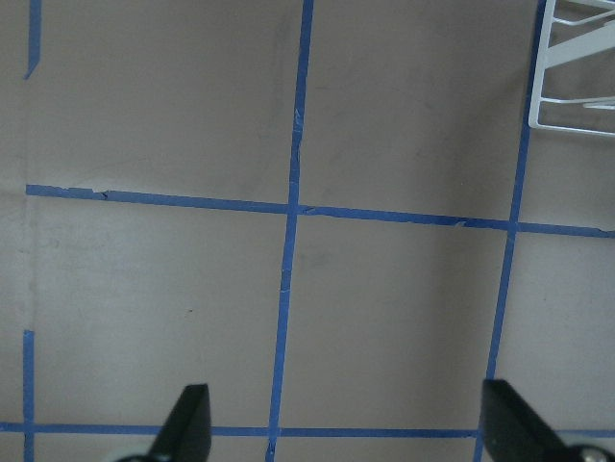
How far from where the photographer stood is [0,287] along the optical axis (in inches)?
16.66

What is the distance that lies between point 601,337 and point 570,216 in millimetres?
150

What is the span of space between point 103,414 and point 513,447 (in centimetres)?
44.5

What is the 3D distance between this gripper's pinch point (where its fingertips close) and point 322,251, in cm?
29.9

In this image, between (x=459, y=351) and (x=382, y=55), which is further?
(x=459, y=351)

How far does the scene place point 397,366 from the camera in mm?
484

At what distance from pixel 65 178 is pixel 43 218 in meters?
0.043

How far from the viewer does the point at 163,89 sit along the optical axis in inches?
16.43

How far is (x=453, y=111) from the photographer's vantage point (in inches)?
17.85

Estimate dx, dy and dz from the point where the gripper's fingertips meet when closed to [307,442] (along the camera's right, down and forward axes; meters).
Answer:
(-0.016, 0.173, 0.324)

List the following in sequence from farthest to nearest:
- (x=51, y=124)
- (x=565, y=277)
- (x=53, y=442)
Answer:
(x=565, y=277) > (x=53, y=442) > (x=51, y=124)

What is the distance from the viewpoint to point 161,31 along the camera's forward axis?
41.0cm

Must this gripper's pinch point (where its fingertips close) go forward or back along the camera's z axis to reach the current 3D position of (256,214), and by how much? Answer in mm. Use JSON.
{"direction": "forward", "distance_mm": 284}

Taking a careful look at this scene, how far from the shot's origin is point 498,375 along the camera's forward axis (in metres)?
0.501

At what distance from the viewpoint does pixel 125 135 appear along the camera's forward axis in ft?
1.373

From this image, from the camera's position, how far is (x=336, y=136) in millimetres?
443

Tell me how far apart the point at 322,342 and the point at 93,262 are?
9.55 inches

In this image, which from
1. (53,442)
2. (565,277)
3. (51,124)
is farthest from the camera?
(565,277)

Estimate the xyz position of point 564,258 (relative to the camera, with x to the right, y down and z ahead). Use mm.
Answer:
(278, 33, 491)

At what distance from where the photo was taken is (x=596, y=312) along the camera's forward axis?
0.505 meters

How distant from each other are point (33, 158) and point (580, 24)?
557 mm

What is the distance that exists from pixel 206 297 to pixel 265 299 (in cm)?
6.0

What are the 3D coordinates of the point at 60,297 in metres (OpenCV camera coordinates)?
(-0.246, 0.068, 0.432)

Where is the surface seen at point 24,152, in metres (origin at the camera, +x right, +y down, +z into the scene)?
(-0.267, -0.070, 0.410)

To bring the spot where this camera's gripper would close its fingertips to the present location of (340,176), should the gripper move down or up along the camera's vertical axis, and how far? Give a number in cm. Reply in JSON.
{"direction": "up", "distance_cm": 11.2}

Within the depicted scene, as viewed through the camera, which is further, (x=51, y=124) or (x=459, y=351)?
(x=459, y=351)
